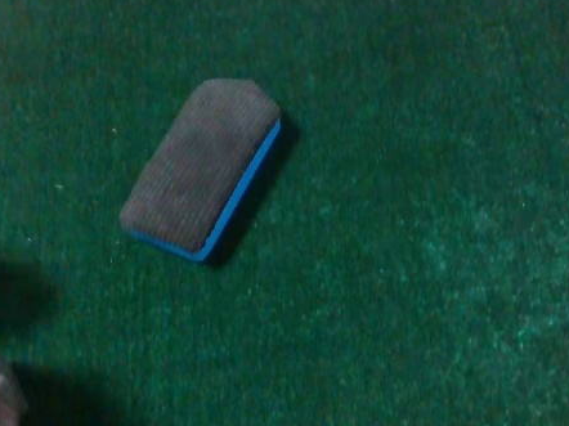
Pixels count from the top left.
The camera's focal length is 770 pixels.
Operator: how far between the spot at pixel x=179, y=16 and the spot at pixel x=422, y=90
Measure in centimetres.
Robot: Straight line: 17.9 cm.
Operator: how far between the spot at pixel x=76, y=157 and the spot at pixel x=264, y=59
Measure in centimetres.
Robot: Straight line: 14.0 cm.
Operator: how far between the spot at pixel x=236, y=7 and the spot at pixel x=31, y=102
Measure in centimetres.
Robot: Straight line: 15.4 cm.
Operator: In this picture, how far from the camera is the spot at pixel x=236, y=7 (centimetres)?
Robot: The spot at pixel x=236, y=7 sits about 55.0 cm away.
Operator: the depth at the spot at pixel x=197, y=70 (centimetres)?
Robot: About 52.6 cm.
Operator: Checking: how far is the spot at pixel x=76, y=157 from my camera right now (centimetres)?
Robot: Roughly 49.8 cm.
